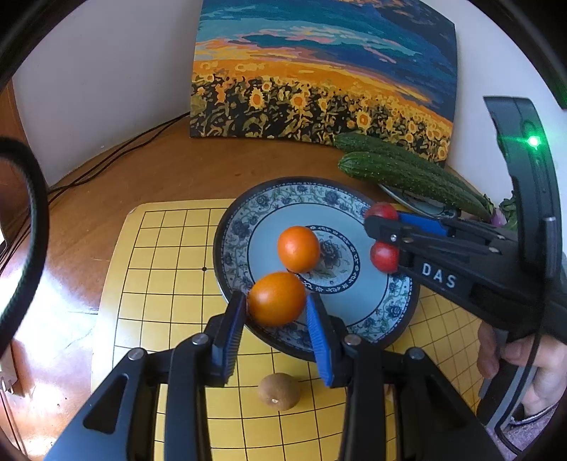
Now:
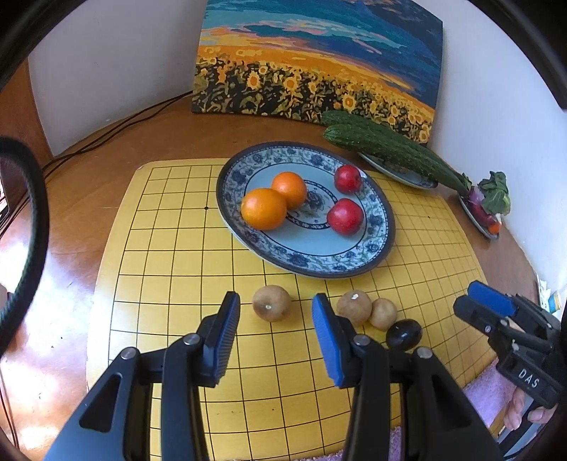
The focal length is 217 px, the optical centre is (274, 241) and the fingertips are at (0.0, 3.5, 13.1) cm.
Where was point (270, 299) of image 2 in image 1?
[277, 393]
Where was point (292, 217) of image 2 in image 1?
[304, 280]
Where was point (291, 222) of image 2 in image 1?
[303, 286]
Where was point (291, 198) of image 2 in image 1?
[302, 262]
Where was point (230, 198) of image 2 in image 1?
[230, 260]
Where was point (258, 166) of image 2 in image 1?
[263, 211]
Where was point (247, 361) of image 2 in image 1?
[252, 442]
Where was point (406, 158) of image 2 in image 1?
[430, 188]
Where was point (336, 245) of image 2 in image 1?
[354, 312]
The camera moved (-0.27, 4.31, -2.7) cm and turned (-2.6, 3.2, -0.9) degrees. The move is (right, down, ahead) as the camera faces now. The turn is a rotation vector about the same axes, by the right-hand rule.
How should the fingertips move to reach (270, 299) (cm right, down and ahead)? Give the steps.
Same point in image 1: (277, 393)
Lens distortion: too large to triangulate
Depth ≈ 12.7 cm
Right of the camera = (x - centre x) · depth / focal length = (270 - 274) · 12.7 / 217 = -0.2 cm
Down from the camera = (y - centre y) · depth / focal length = (299 - 241) · 12.7 / 217 = 3.4 cm
From the fingertips = (right, down, depth) - fingertips = (-0.2, 3.4, 12.7) - (0.0, 3.5, 13.1) = (-0.2, -0.1, -0.4) cm
Is that point where the fingertips would close? yes
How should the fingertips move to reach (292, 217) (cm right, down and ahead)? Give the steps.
Same point in image 1: (304, 280)
Lens distortion: small
Corrected for the turn = (304, 280) rotated by (2.6, -3.2, 0.9) degrees = (291, 270)
Disparity in y = 270 - 217 = 53 px
Pixels from centre = 270 - 241 = 29 px
Depth = (focal length · move down - pixels from centre · move ahead) / disparity = (217 · 4.31 - 29 · (-2.7)) / 53 = (935.27 - (-78.3)) / 53 = 1013.57 / 53 = 19.1 cm
Right of the camera = (x - centre x) · depth / focal length = (292 - 274) · 19.1 / 217 = 1.6 cm
Down from the camera = (y - centre y) · depth / focal length = (217 - 241) · 19.1 / 217 = -2.1 cm
From the fingertips = (right, down, depth) - fingertips = (1.6, -2.1, 19.1) - (0.0, 3.5, 13.1) = (1.6, -5.6, 6.0) cm
Is that point where the fingertips would close? no
